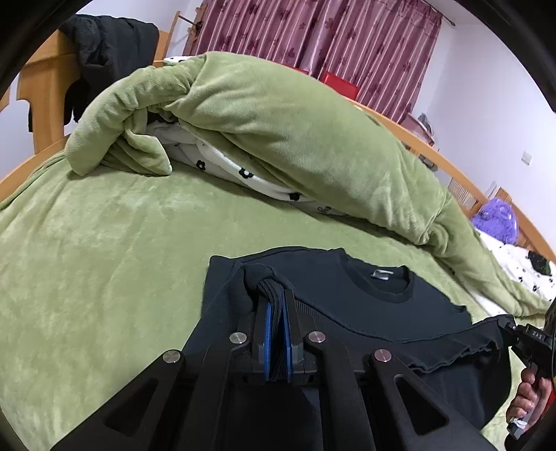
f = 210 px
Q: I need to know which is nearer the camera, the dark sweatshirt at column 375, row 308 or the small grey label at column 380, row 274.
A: The dark sweatshirt
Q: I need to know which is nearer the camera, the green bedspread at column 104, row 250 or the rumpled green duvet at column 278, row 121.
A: The green bedspread
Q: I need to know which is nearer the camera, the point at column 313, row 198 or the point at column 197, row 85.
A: The point at column 197, row 85
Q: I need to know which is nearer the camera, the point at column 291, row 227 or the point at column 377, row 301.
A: The point at column 377, row 301
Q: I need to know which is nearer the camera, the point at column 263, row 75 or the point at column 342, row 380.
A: The point at column 342, row 380
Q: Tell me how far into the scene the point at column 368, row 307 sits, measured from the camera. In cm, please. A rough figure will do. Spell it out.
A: Twenty-eight centimetres
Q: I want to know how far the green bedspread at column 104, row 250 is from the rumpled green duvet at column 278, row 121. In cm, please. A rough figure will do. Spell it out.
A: Thirty-two centimetres
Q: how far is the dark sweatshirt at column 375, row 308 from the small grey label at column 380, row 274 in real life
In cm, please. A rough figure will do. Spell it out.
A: Eight centimetres
